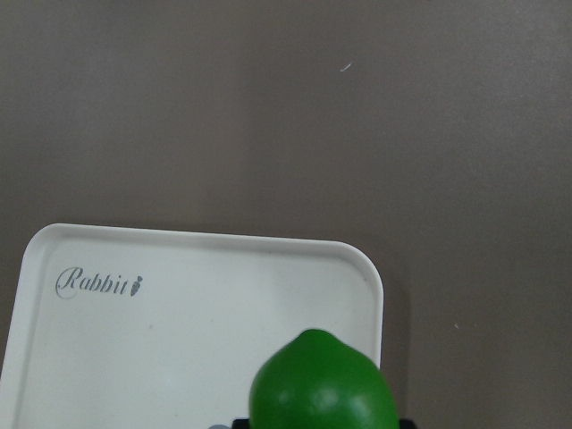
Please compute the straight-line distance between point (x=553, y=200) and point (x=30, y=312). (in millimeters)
416 mm

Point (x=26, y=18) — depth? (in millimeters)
435 mm

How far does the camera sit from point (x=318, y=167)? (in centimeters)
30.9 cm

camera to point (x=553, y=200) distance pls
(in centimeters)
25.8 cm

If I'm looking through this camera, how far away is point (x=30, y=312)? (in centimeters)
36.1 cm

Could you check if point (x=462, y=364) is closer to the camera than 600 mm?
yep

